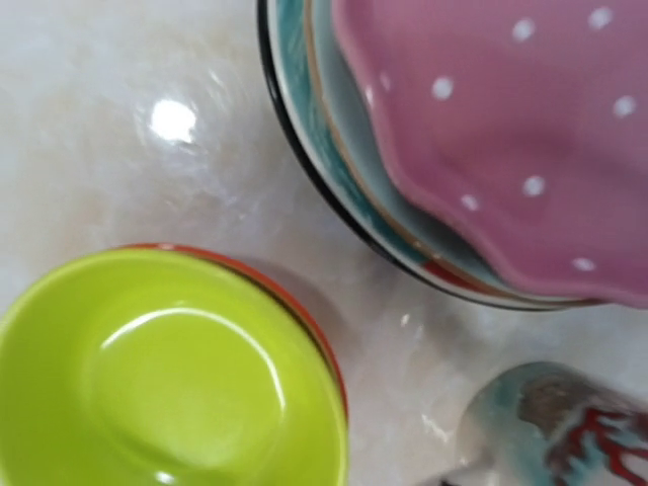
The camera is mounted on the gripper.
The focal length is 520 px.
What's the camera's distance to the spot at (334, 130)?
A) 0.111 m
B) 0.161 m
B)
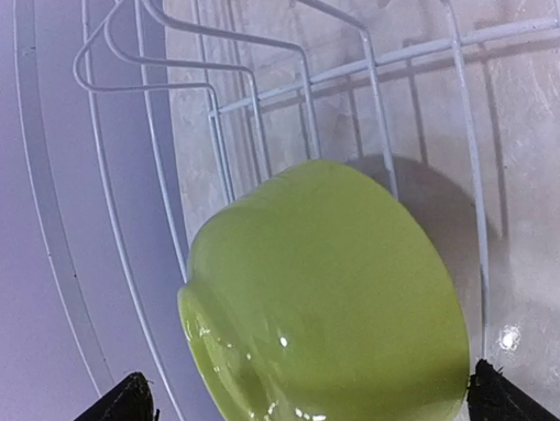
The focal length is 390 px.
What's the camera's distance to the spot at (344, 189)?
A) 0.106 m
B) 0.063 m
A)
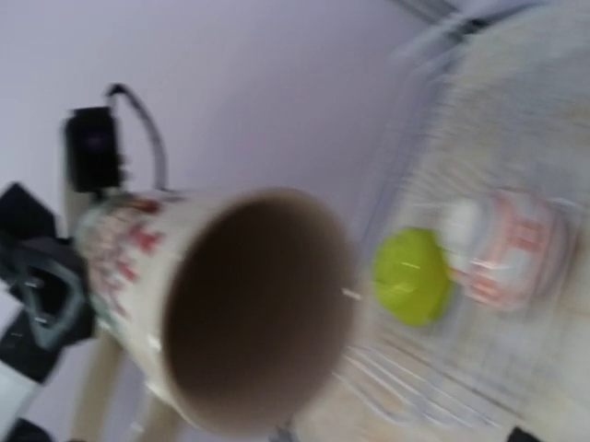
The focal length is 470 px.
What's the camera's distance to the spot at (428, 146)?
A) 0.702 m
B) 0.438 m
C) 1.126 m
A)
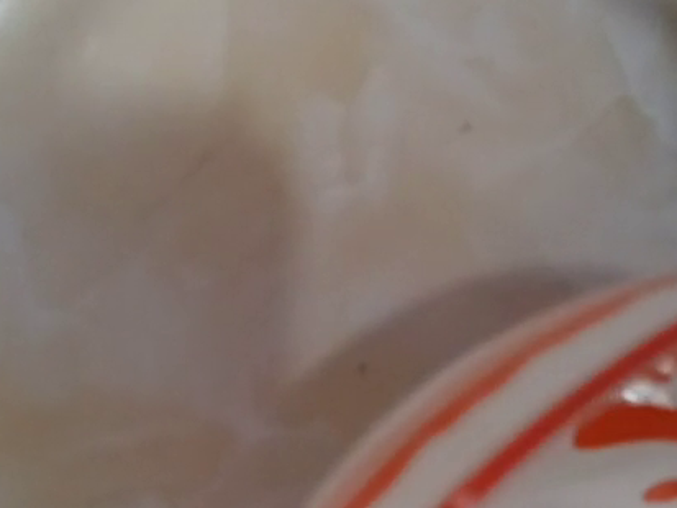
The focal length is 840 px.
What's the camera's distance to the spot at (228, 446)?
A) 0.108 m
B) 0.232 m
A)
